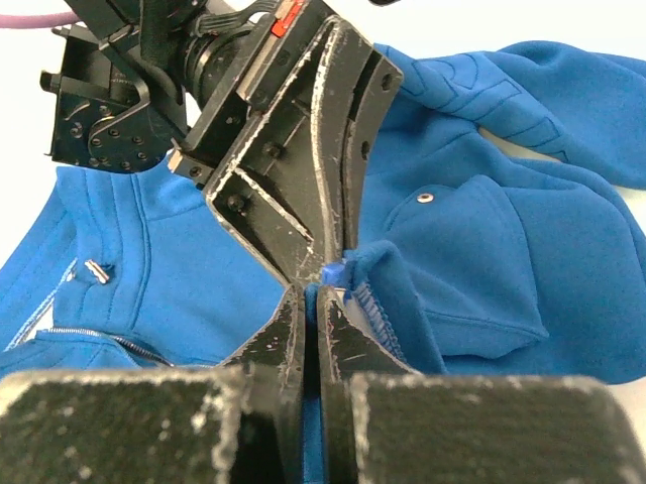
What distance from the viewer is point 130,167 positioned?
0.269 metres

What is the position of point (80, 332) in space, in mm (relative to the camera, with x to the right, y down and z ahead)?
(-191, 71, 335)

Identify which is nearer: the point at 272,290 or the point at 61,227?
the point at 272,290

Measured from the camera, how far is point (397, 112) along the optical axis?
0.411 metres

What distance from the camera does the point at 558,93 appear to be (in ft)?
1.291

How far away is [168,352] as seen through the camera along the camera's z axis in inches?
12.81

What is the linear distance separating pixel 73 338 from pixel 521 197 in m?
0.350

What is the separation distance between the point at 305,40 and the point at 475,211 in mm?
165

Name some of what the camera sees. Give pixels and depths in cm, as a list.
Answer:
- zipper [80, 331]: 33.6 cm

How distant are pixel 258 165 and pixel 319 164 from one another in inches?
1.38

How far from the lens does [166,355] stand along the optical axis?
0.325 meters

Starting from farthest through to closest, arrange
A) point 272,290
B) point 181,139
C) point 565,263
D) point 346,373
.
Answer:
1. point 272,290
2. point 565,263
3. point 181,139
4. point 346,373

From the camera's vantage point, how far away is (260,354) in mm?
87

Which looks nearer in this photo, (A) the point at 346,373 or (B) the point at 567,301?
(A) the point at 346,373

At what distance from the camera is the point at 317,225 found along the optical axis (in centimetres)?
17.8

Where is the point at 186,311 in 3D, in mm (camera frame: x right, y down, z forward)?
(-108, 54, 339)

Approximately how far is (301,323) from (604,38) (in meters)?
0.515

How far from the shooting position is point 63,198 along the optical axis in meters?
0.384
